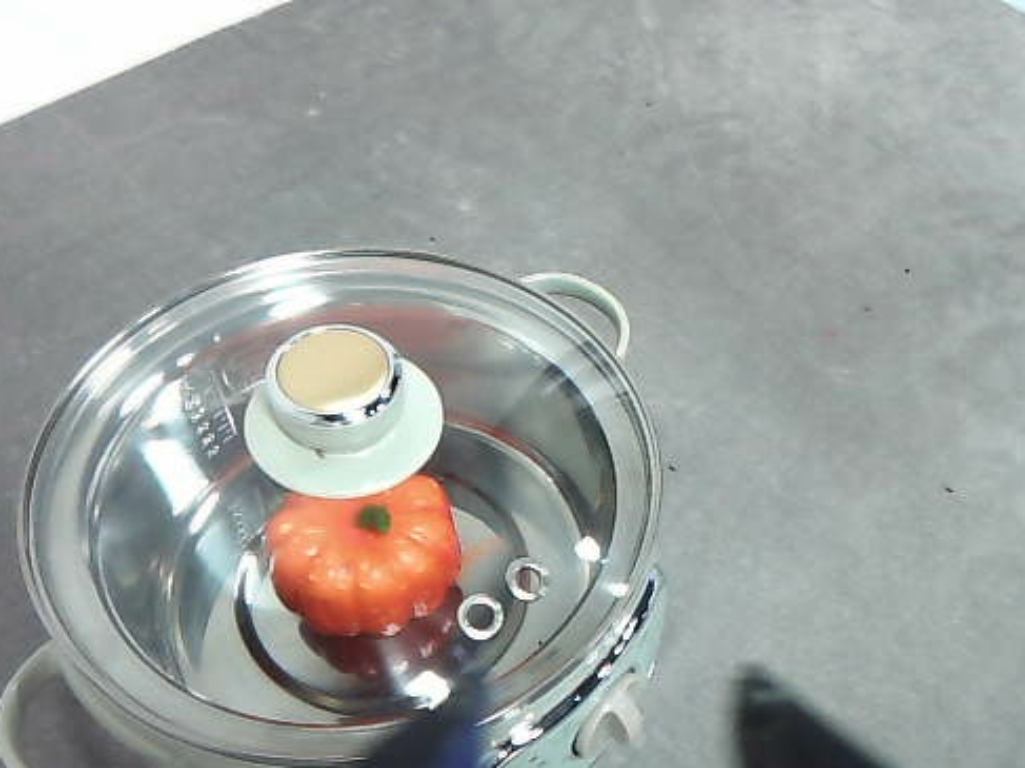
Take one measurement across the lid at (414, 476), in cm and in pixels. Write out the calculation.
Real size ≈ 24.1 cm
Edge pixels: (32, 590), (640, 410)
Size in the image = √((640 - 32)² + (590 - 410)²) = 634 px
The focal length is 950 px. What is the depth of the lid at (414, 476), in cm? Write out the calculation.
Distance = focal length × real size / size in the image = 950 × 24.1 / 634 = 36.1 cm
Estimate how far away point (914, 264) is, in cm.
66.6
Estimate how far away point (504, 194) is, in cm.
67.5
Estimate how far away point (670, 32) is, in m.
0.80
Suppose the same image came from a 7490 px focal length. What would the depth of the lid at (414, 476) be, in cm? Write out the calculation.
Distance = focal length × real size / size in the image = 7490 × 24.1 / 634 = 284.7 cm
